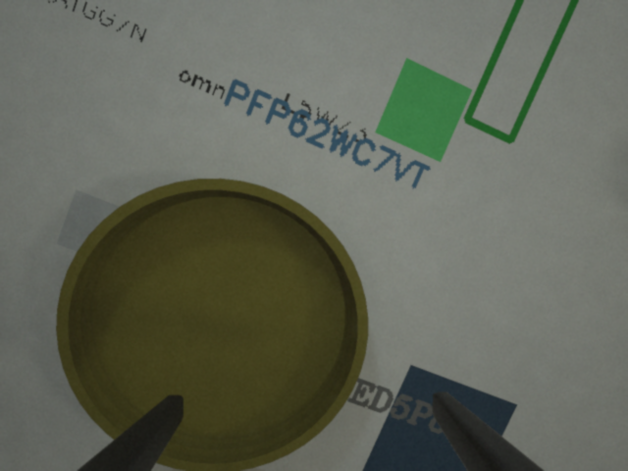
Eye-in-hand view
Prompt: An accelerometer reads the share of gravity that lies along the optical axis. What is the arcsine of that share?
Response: 82 deg

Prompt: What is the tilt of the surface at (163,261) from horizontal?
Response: 0 deg

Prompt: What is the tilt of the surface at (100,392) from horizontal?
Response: 80 deg

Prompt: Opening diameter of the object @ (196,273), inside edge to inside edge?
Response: 12.3cm

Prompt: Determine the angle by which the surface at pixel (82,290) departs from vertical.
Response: 10 deg

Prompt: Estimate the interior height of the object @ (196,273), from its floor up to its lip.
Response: 1.6cm

